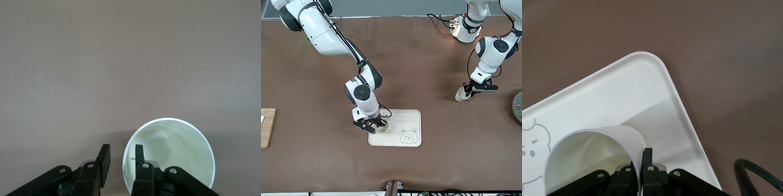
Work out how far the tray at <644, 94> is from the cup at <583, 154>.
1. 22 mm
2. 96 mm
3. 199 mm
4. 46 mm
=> 2
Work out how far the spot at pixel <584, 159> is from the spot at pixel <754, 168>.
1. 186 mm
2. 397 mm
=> 1
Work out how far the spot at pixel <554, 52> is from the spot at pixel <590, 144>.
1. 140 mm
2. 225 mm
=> 1
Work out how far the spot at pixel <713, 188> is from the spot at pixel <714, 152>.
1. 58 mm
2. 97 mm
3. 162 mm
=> 2
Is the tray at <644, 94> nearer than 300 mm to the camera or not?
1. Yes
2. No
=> 1
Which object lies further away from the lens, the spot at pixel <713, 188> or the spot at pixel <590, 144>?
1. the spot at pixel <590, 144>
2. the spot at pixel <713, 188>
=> 1
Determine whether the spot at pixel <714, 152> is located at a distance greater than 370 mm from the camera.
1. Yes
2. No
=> 2
